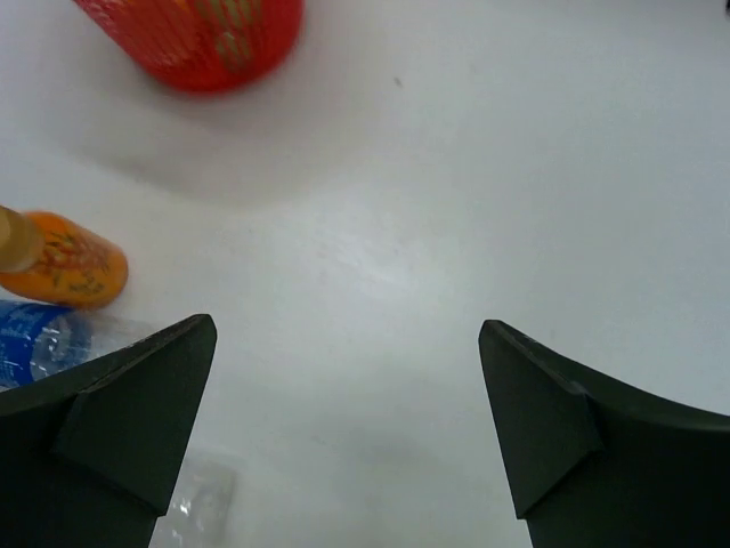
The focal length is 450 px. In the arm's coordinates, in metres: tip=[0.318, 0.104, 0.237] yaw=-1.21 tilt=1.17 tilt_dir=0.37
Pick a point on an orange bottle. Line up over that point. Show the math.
Orange bottle: at (54, 262)
Going straight down, the gripper lands at: (364, 377)
Gap right in the image ≈ -0.211 m
Gap up in the image ≈ 0.070 m
Image right, in the arm's axes = (cos(yaw), sin(yaw)) = (cos(-1.21), sin(-1.21)) = (0.353, -0.936)
Image up, in the arm's axes = (-sin(yaw), cos(yaw)) = (0.936, 0.353)
Move = gap right × image right + gap up × image up = -0.211 × (0.353, -0.936) + 0.070 × (0.936, 0.353) = (-0.009, 0.222) m
New position = tip + move = (0.318, 0.104) + (-0.009, 0.222) = (0.309, 0.326) m
Length of the move = √((-0.009)² + 0.222²) = 0.222 m
Lined up already (within 0.02 m)? 0.222 ≥ 0.02, so no
